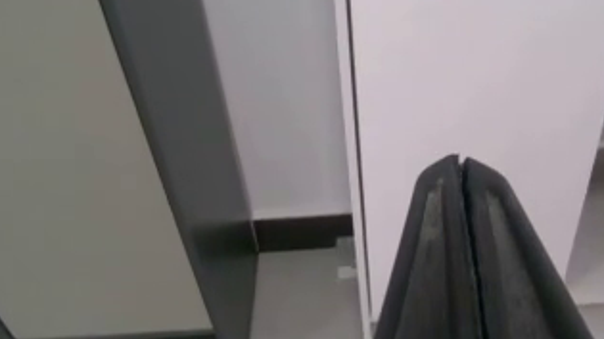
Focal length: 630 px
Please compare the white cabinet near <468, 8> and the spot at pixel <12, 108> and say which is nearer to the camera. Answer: The white cabinet near <468, 8>
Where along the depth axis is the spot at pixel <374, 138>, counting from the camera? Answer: Roughly 0.556 meters
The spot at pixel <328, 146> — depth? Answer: Roughly 0.899 meters
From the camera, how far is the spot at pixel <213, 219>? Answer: Roughly 0.750 meters
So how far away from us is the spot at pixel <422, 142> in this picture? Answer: Roughly 0.561 meters
